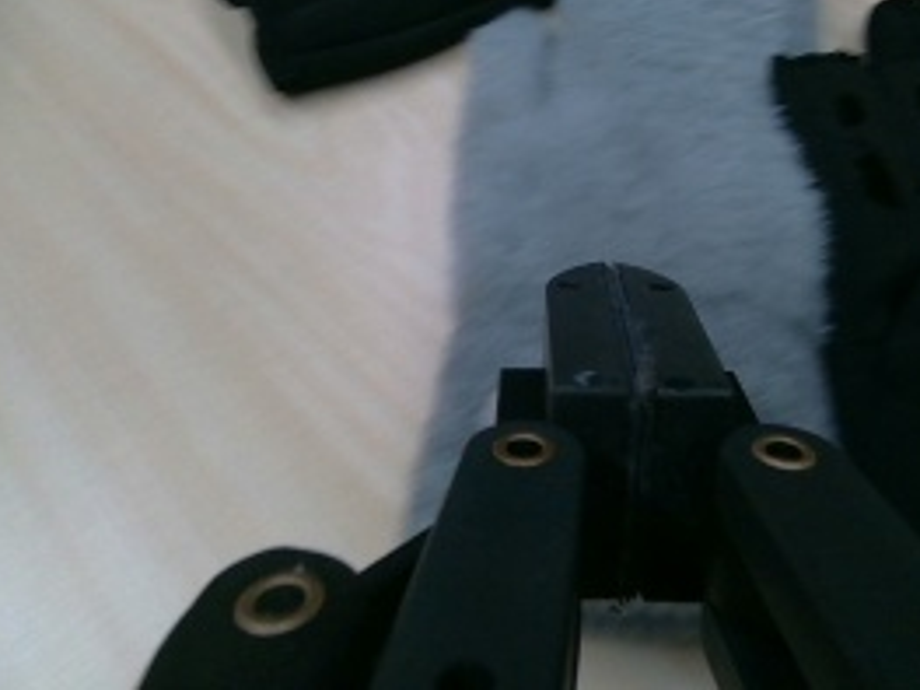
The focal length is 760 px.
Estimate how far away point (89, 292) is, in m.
0.193
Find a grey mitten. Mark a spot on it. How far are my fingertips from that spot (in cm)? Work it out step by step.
Where the fingertips would meet: pixel (590, 313), depth ≈ 11.2 cm
Grey mitten: pixel (648, 148), depth ≈ 19.4 cm
Ahead = object depth − fingertip depth = 19.4 − 11.2 = 8.2 cm
Right of the fingertips ≈ 2.1 cm
Down from the fingertips ≈ -3.7 cm
Total distance = √(ahead² + right² + down²) = √(8.2² + 2.1² + (-3.7)²) = 9.2 cm
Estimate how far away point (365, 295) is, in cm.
19.2
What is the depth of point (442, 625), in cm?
5.2
